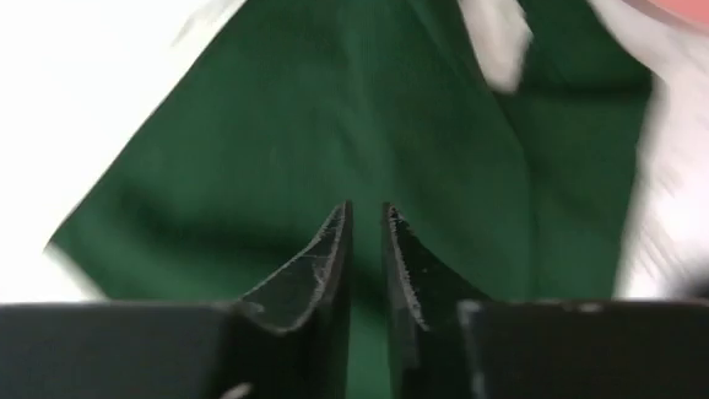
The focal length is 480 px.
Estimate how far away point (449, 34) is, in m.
0.18
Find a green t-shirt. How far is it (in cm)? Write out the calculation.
Location: (341, 89)
Opposite edges: (229, 20), (614, 277)
Size in pixels = √((614 - 229)² + (277 - 20)²) = 463 px
Real size ≈ 18.7 cm
Distance from the camera = focal length · real size / size in pixels = 480 · 18.7 / 463 = 19.4 cm
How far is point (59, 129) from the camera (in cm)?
21.3
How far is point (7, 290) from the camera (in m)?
0.23
